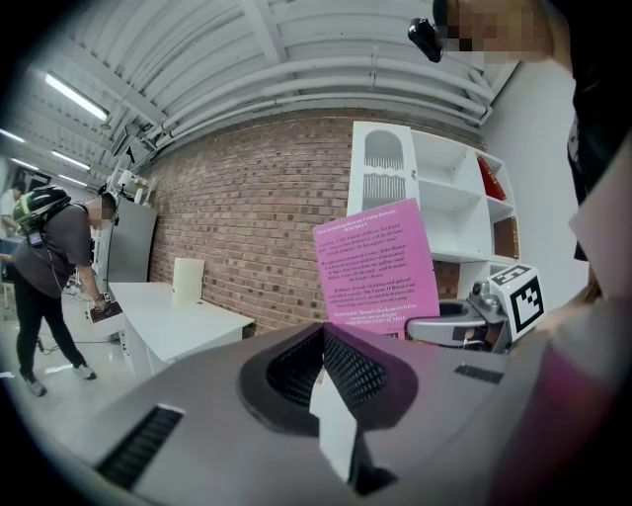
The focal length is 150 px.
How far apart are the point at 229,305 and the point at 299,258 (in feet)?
2.122

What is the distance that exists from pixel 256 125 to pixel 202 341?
1.763 meters

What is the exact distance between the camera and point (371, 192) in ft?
1.892

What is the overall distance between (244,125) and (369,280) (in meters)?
1.863

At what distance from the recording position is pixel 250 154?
1.086 metres

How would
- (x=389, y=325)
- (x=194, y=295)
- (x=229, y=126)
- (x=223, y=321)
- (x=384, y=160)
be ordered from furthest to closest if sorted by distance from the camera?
(x=229, y=126) > (x=194, y=295) > (x=223, y=321) > (x=384, y=160) > (x=389, y=325)

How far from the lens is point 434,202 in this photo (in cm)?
69.4

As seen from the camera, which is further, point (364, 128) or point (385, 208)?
point (364, 128)

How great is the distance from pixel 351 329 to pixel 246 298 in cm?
104.0

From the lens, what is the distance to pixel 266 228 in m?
0.980

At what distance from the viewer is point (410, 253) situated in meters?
0.185

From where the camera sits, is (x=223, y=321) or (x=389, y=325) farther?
(x=223, y=321)

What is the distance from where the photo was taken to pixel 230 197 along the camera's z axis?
1.064m

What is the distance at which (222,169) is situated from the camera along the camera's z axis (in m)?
1.122

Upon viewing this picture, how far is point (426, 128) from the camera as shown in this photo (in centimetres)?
86.6

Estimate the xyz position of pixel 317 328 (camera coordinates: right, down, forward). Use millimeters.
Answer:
(-1, 55, 101)

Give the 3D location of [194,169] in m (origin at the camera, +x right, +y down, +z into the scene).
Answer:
(-1.349, -0.900, 1.208)
